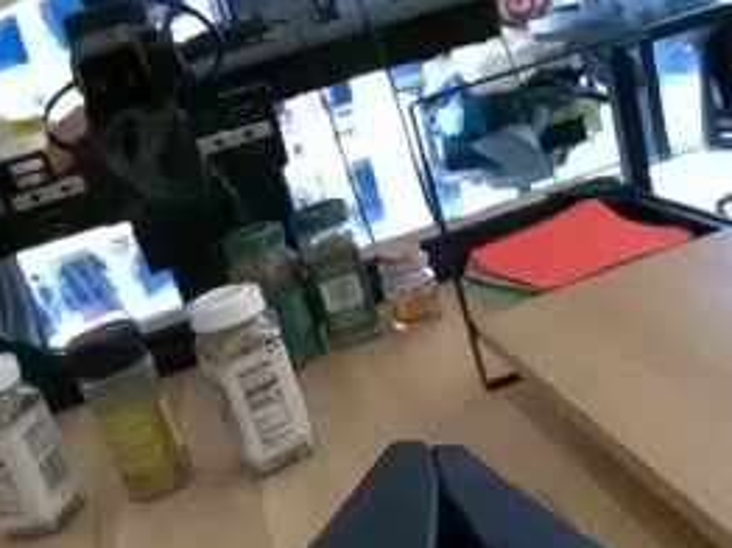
Question: Drag the seasoning jar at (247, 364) horizontally toward the nearest side edge of the frame. Which of its sides is at the front, right or left?
A. left
B. right
Answer: A.

Question: In a horizontally flipped, selfie-style version of this photo, is the seasoning jar on the left or right?
A. left
B. right
Answer: B.

